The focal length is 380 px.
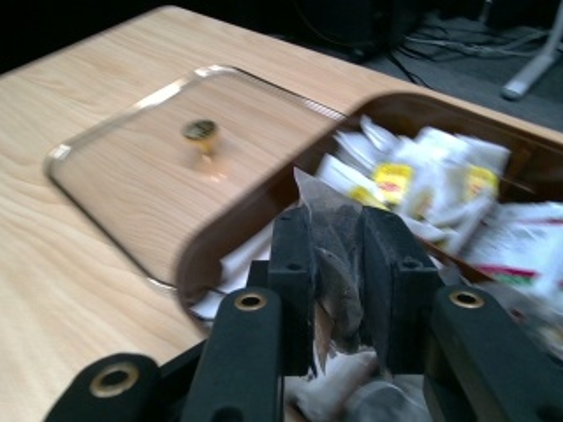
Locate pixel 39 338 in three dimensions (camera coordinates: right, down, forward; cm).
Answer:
(-16.6, 8.8, 27.1)

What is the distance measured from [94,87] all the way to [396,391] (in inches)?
19.66

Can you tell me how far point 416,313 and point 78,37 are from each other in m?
1.295

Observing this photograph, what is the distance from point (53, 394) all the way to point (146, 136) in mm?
258

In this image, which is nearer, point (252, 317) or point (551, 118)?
point (252, 317)

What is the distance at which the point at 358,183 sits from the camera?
27.2 cm

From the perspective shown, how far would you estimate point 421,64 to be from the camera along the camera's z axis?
1653 millimetres

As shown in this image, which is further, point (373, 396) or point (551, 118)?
point (551, 118)

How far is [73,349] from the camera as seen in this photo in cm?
26.3

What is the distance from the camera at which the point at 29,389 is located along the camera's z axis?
0.816ft

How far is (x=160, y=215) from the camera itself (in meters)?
0.337

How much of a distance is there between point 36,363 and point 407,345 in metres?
0.272

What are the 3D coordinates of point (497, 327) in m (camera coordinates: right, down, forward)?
(0.034, 0.019, 0.059)

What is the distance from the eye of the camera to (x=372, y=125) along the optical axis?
0.318m

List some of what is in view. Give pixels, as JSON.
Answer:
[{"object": "grey tea pyramid", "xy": [329, 255]}]

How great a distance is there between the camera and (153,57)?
1.762 feet

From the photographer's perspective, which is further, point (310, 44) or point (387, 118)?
point (310, 44)

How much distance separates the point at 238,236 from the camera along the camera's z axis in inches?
9.82
